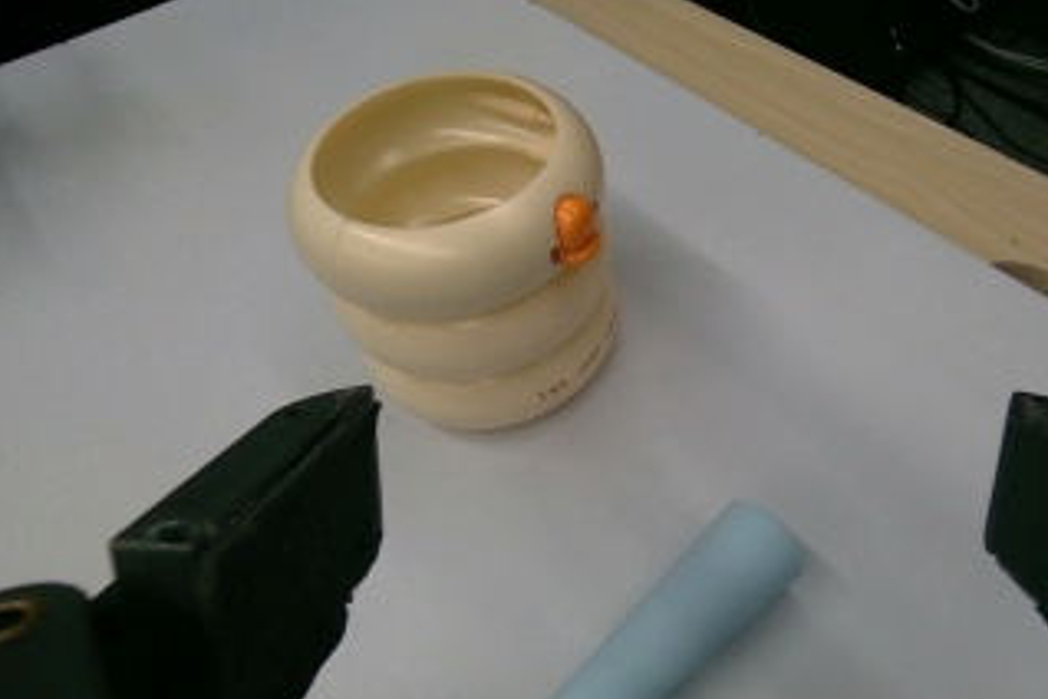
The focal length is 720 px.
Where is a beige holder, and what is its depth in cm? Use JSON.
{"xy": [436, 272], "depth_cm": 20.7}
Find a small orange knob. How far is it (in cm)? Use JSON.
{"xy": [575, 209], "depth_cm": 21.3}
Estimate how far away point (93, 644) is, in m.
0.05
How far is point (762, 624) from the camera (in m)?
0.23
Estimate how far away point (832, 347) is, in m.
0.29
